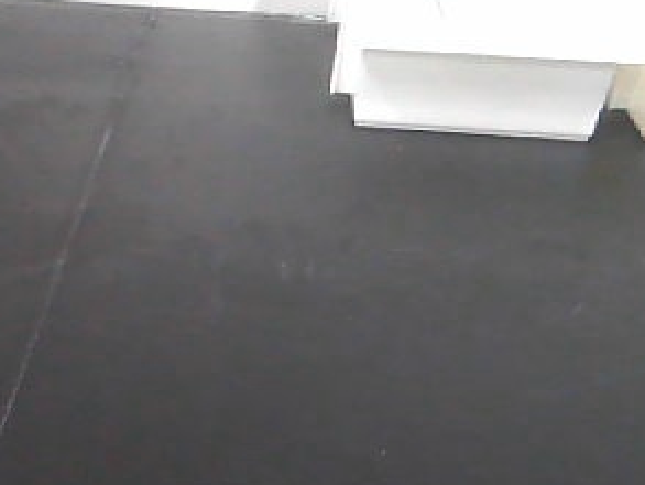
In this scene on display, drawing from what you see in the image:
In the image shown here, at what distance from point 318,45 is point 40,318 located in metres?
0.38

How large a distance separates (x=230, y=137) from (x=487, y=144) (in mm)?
143

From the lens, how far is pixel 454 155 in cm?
61.7

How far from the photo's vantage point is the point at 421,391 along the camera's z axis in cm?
42.2

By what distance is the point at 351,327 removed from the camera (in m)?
0.46

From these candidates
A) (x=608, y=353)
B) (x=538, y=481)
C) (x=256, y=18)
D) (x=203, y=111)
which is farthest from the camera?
(x=256, y=18)

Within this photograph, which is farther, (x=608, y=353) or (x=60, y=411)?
(x=608, y=353)

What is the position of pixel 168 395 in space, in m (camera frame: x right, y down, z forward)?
(-0.057, 0.057, 0.401)

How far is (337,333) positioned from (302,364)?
0.092ft

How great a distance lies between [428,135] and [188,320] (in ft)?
0.79

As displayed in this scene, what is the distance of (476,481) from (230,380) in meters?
0.10

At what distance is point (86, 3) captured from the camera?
790mm

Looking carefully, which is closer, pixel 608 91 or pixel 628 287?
pixel 628 287

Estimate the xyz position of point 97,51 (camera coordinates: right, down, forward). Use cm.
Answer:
(-14.7, -12.6, 70.7)

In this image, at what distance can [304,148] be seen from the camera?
1.995 ft

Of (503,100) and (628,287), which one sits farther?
(503,100)

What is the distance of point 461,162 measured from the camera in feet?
2.01

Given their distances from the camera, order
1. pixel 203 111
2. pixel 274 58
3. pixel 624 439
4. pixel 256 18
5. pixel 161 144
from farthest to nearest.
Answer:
1. pixel 256 18
2. pixel 274 58
3. pixel 203 111
4. pixel 161 144
5. pixel 624 439

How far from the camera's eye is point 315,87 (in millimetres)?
690

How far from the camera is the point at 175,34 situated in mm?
749

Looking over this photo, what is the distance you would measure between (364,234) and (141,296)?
0.398ft

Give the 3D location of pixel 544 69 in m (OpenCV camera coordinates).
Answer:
(0.113, -0.089, 0.598)

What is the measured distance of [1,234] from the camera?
0.49 meters
